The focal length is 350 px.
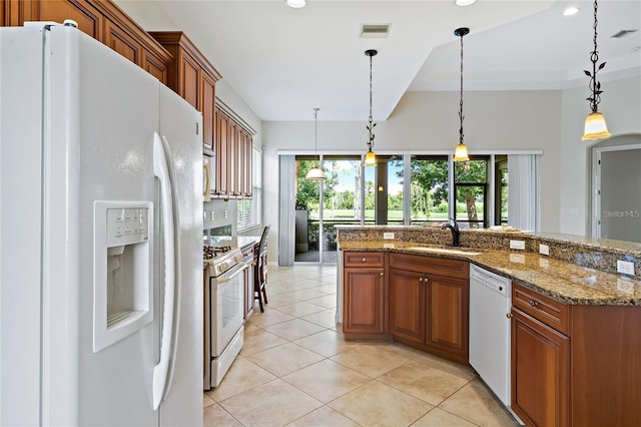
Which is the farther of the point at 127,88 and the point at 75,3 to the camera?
the point at 75,3

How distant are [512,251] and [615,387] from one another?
1.65m

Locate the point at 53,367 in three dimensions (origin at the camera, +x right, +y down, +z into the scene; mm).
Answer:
(-570, 328, 741)

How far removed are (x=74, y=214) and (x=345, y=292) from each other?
2858 mm

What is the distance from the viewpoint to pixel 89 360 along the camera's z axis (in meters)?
0.79

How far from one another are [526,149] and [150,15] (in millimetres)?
6687

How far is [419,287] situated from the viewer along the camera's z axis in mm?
3102

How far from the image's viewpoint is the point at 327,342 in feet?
11.1

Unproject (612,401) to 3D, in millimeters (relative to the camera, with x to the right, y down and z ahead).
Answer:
(1359, 874, 1616)

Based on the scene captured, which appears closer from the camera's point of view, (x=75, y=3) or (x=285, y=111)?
(x=75, y=3)

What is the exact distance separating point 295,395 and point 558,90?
286 inches

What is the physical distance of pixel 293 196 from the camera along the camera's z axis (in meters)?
7.37

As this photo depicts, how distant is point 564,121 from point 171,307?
7.82 metres

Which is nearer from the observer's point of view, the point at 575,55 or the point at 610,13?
the point at 610,13

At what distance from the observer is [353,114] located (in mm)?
6715

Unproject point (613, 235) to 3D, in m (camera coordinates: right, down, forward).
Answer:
(5.23, 0.38, 6.20)

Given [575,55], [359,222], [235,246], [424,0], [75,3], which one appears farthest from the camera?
[359,222]

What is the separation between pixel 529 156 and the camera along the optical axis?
6.81 meters

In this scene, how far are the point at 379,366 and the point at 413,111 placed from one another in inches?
212

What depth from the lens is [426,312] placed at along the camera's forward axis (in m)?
3.05

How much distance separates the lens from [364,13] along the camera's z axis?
9.81 ft

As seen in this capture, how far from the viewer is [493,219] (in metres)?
7.00

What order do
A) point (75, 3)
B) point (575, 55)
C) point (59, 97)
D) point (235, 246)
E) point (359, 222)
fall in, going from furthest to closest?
point (359, 222), point (575, 55), point (235, 246), point (75, 3), point (59, 97)
